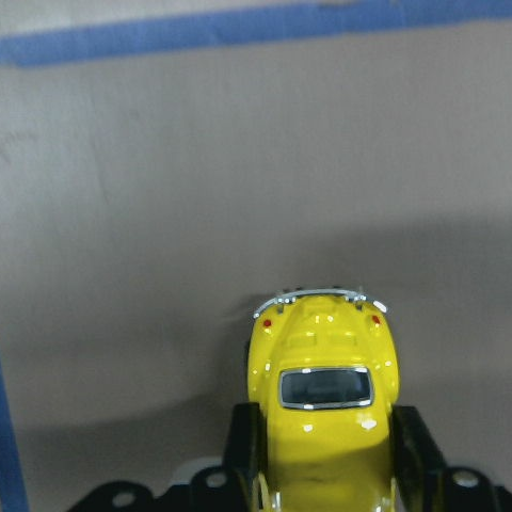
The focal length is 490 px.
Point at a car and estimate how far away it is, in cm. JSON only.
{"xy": [321, 362], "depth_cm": 13.8}
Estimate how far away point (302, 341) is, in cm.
14.2
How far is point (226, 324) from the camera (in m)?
0.166
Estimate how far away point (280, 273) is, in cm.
16.3
